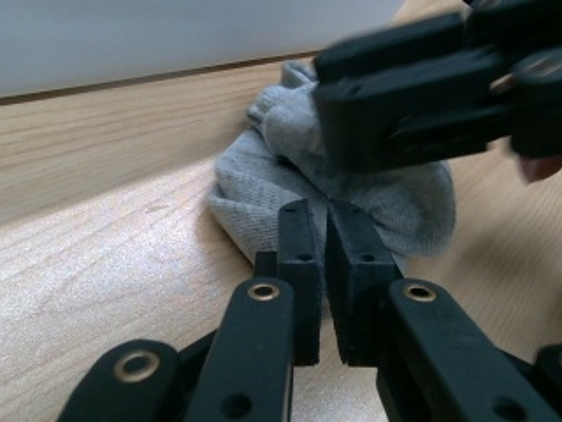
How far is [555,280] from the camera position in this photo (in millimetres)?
178

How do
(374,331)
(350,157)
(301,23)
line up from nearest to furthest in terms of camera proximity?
(374,331) → (350,157) → (301,23)

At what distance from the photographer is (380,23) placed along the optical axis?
231 mm

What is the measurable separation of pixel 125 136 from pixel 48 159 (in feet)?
0.08

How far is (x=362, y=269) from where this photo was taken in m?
0.07

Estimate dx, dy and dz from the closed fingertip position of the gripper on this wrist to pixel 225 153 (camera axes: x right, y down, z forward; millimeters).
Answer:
(-29, -26, 19)

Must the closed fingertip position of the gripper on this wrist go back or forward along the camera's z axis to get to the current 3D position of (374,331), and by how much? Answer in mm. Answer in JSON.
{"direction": "back", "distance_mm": 39}

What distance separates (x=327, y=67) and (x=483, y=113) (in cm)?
4.0

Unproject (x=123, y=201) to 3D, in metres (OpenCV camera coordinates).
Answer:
(-0.048, -0.003, 0.116)

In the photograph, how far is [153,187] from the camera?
123mm

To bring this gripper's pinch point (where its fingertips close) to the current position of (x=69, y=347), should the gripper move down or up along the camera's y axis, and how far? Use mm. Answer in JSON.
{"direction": "down", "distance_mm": 25}

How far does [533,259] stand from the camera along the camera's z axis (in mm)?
180

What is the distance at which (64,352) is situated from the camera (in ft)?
0.29

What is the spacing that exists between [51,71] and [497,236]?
19.4 cm

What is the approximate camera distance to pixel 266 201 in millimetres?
104

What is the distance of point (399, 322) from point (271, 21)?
0.15 metres

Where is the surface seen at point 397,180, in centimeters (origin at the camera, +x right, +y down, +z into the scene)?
(3.3, -0.9, 10.7)

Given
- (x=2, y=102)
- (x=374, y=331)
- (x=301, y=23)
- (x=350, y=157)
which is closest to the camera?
(x=374, y=331)

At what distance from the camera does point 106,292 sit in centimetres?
9.9

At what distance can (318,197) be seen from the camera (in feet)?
0.37

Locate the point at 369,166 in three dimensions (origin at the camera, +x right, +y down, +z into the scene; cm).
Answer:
(2.3, -1.2, 9.8)

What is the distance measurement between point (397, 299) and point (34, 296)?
0.09 m

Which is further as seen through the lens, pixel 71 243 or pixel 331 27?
pixel 331 27

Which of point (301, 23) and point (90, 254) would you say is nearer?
point (90, 254)

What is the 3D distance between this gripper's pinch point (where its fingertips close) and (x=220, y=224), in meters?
0.03

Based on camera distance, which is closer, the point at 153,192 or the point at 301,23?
the point at 153,192

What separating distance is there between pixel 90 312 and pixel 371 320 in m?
0.07
